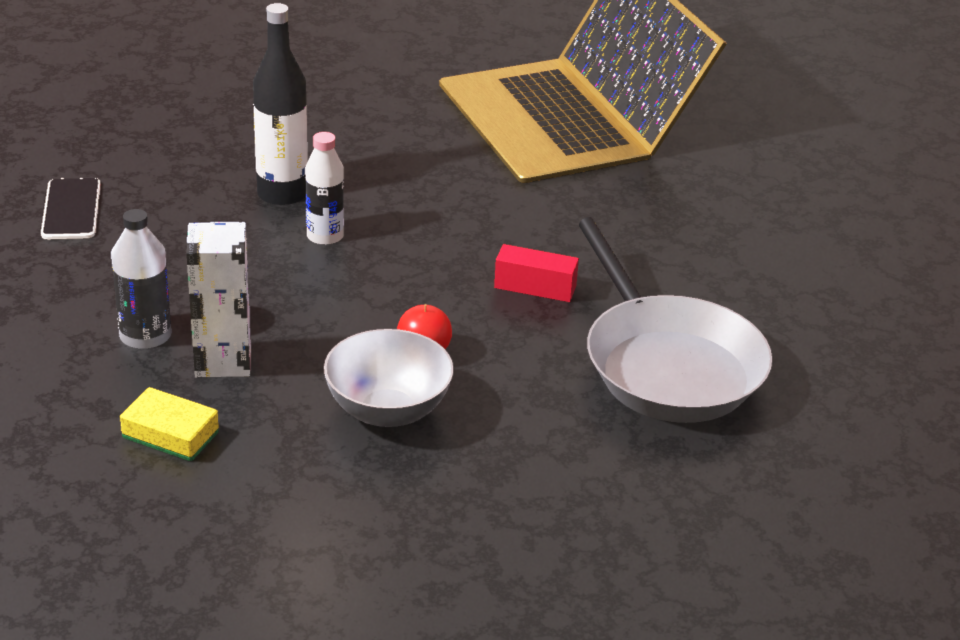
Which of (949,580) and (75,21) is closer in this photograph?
(949,580)

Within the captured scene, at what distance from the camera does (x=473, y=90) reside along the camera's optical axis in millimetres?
2843

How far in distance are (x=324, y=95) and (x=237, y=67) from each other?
0.573 ft

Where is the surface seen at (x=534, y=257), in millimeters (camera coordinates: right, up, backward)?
(76, 87, -2388)

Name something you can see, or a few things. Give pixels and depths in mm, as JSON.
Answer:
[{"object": "bottle", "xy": [141, 284], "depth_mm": 2202}, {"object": "block", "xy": [536, 273], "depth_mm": 2374}]

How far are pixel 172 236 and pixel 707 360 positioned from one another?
788mm

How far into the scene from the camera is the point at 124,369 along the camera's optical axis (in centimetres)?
222.4

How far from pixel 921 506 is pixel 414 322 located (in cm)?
67.4

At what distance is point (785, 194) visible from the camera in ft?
8.673

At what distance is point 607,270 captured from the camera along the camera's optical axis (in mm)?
2371

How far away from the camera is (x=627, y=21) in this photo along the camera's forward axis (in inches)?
111.33

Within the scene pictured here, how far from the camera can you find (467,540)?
6.542 ft

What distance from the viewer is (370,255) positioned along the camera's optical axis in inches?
96.85

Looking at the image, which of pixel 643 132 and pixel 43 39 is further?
pixel 43 39

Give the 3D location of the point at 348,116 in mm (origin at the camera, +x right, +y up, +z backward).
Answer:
(-212, 328, -2780)

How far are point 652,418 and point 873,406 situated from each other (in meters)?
0.293

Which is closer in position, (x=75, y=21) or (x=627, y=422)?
(x=627, y=422)

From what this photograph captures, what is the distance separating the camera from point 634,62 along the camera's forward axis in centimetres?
278.8
